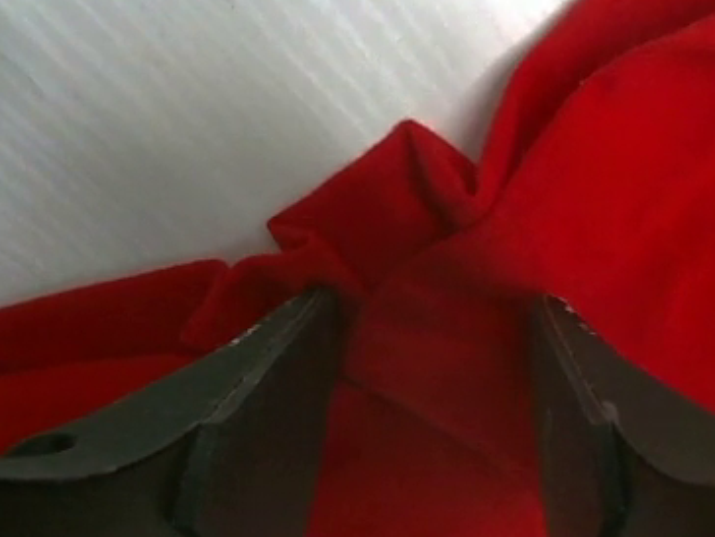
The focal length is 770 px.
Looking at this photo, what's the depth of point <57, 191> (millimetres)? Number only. 144
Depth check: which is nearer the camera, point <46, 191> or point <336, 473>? point <46, 191>
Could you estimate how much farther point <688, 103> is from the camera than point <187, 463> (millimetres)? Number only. 61
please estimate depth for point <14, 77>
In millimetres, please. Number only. 136
